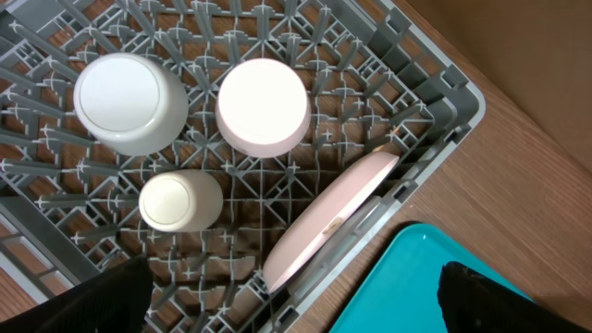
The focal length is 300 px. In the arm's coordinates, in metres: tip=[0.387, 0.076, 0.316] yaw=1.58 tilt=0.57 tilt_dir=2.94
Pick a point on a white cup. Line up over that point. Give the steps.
White cup: pixel (130, 95)
Spot straight below the gripper: (265, 215)
Gap right in the picture ≈ -0.146 m
Gap up in the picture ≈ 0.128 m
Picture right, in the arm's axes = (cos(yaw), sin(yaw)) = (cos(1.58), sin(1.58)) = (-0.009, 1.000)
Picture up, in the arm's axes = (-sin(yaw), cos(yaw)) = (-1.000, -0.009)
Move = gap right · picture right + gap up · picture up = -0.146 · (-0.009, 1.000) + 0.128 · (-1.000, -0.009) = (-0.127, -0.147) m
New position = tip + move = (0.387, 0.076) + (-0.127, -0.147) = (0.260, -0.071) m
Distance to move = √((-0.127)² + (-0.147)²) = 0.194 m
Already lined up (within 0.02 m)? 0.194 ≥ 0.02, so no
